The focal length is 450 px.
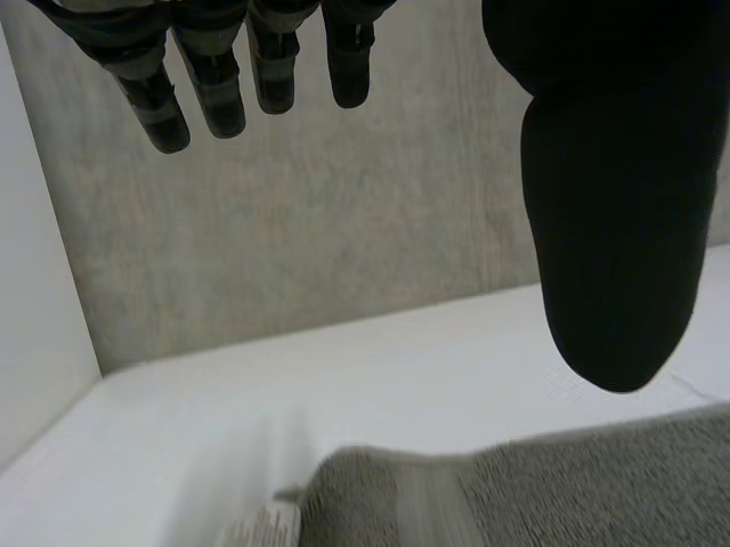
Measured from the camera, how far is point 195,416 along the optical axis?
0.445 metres

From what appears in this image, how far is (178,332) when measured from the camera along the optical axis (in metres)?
0.623

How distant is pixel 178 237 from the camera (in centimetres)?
60.3

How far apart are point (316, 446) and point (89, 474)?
0.198 m

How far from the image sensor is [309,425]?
1.296 ft

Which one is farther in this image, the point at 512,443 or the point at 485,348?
the point at 485,348

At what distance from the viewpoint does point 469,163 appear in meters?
0.654

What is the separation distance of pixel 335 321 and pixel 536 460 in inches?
15.54

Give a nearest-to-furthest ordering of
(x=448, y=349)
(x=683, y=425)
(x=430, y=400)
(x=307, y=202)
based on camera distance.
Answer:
(x=683, y=425)
(x=430, y=400)
(x=448, y=349)
(x=307, y=202)

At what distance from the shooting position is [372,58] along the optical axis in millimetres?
607

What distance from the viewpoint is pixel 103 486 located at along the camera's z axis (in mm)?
358

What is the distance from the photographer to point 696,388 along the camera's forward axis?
0.342 m

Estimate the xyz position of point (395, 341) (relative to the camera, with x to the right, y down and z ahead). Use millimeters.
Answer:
(36, 79, 555)

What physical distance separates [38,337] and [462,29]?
66.1cm

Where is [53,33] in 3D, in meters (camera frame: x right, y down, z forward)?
(-0.381, -0.297, 0.541)

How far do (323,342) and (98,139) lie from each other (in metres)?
0.389

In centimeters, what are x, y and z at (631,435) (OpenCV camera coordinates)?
(18.5, 11.1, 30.9)

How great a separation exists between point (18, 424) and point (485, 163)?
64.5 centimetres

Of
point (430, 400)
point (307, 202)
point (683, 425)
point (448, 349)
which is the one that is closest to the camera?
point (683, 425)

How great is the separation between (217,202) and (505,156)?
0.419 meters

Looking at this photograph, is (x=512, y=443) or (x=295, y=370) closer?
(x=512, y=443)

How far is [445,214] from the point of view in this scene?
66.1 cm

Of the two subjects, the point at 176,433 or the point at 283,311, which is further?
the point at 283,311
